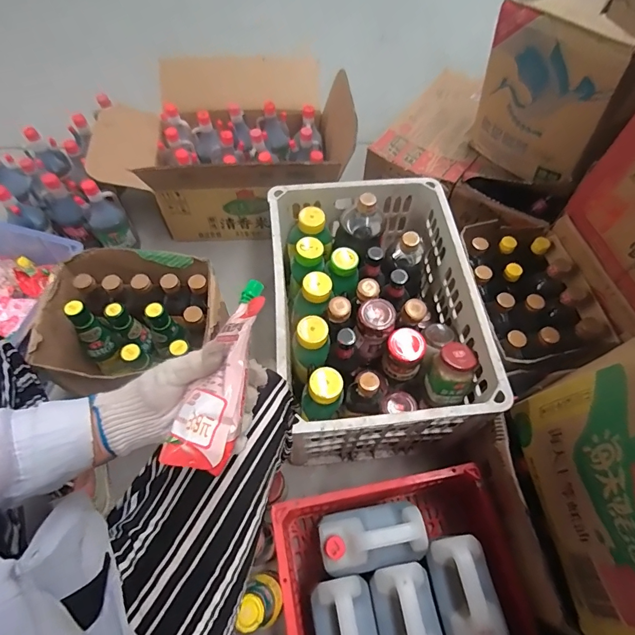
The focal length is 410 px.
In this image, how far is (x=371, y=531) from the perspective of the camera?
594 millimetres

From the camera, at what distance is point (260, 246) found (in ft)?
3.693

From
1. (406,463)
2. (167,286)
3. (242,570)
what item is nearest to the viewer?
(242,570)

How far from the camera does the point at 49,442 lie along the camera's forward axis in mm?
347

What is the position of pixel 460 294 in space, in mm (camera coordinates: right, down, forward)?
(256, -41, 736)

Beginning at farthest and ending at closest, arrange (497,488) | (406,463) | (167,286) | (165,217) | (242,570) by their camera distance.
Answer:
(165,217) > (406,463) > (167,286) > (497,488) > (242,570)

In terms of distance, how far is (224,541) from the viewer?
1.296ft

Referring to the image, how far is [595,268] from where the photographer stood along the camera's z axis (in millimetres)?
739

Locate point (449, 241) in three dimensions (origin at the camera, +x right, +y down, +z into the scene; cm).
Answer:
(25.2, -14.6, 78.8)

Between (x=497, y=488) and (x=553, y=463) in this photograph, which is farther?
(x=497, y=488)

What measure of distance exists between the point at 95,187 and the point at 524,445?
98.1 cm

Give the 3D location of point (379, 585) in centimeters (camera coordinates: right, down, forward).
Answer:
(8.9, 38.1, 58.4)

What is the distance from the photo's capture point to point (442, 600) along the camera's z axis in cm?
57.9

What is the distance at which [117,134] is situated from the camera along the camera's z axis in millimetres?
989

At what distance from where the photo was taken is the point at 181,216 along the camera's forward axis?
1000 millimetres

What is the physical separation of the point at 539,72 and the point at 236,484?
32.12 inches

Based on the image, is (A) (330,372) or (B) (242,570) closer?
(B) (242,570)

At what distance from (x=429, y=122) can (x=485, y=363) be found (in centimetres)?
62.9

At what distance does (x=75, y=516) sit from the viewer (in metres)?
0.404

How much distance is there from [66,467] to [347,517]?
0.414 m

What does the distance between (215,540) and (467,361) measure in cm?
46.7

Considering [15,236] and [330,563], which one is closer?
[330,563]

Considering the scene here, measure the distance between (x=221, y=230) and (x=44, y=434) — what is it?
783 millimetres
